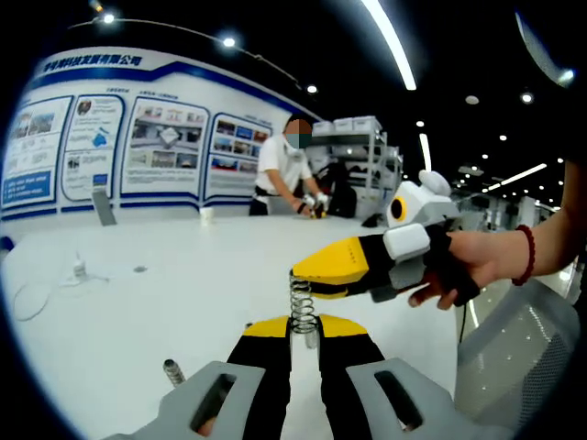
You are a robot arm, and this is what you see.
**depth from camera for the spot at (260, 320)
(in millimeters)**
Roughly 277 millimeters.

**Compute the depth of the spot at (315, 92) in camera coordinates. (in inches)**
Roughly 101.8 inches.

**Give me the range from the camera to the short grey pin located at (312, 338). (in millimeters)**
Roughly 234 millimeters.

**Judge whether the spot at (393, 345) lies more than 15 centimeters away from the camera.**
Yes.

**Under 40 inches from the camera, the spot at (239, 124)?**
No.

